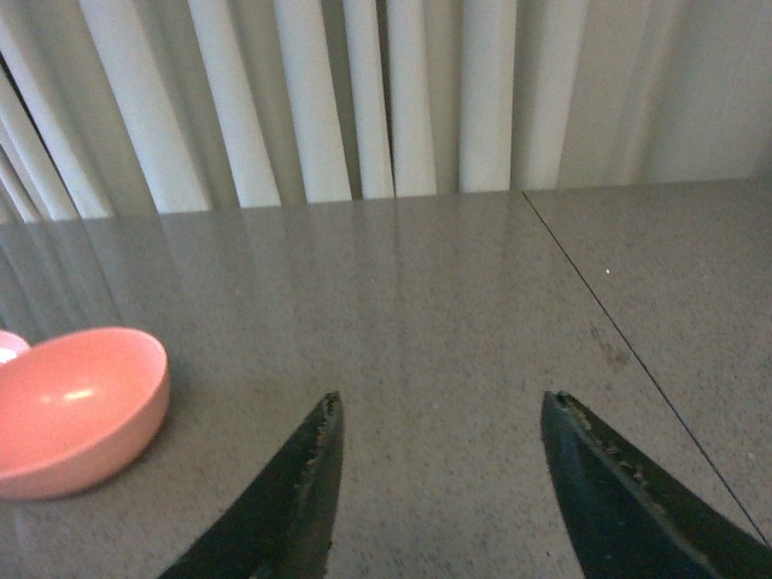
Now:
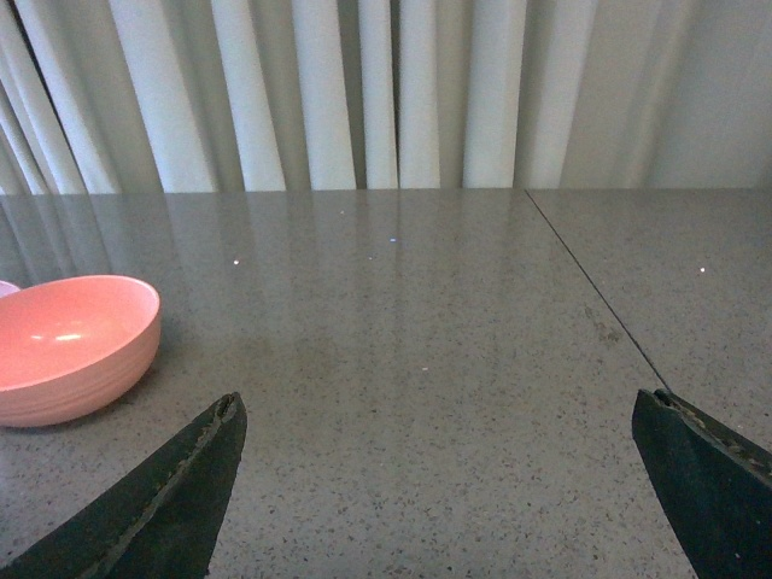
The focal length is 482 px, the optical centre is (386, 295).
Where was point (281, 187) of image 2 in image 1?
[276, 202]
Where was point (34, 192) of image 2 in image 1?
[26, 220]
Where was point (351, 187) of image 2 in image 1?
[347, 198]
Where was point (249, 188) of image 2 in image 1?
[243, 205]
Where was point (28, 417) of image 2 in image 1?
[46, 493]
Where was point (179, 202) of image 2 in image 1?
[173, 224]
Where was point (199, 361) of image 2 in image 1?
[210, 408]
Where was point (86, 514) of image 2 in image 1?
on the gripper
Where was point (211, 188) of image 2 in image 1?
[205, 206]
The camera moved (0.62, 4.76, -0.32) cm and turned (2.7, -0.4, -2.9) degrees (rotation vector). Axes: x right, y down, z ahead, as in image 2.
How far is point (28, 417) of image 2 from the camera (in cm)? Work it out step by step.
Match in image 1: (46, 493)
Lens distortion: small
Corrected for the turn = (46, 493) rotated by (-2.7, 0.4, 2.9) degrees = (34, 501)
Shift in y = 501 - 417 = 84 px
Pixels from centre = 501 - 295 = 206 px
Depth = (focal length * move down - pixels from centre * move ahead) / shift = (482 * 4.76 - 206 * (-0.32)) / 84 = (2294.32 - (-65.92)) / 84 = 2360.24 / 84 = 28.1 cm
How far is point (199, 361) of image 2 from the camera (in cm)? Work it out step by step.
Match in image 1: (210, 408)
Lens distortion: small
Corrected for the turn = (210, 408) rotated by (-2.7, 0.4, 2.9) degrees = (206, 423)
Shift in y = 423 - 361 = 62 px
Pixels from centre = 423 - 295 = 128 px
Depth = (focal length * move down - pixels from centre * move ahead) / shift = (482 * 4.76 - 128 * (-0.32)) / 62 = (2294.32 - (-40.96)) / 62 = 2335.28 / 62 = 37.7 cm
